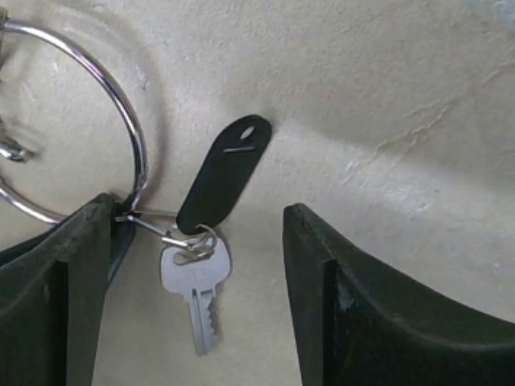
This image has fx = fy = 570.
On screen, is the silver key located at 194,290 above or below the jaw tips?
Below.
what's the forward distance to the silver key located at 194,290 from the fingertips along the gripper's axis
0.013 metres.
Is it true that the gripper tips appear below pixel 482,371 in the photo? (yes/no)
No.
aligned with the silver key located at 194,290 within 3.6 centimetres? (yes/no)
No.
